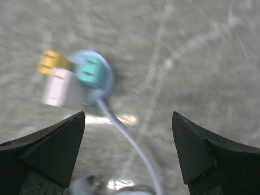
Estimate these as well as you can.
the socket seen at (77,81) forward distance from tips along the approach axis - 10.1 centimetres
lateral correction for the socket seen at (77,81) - left
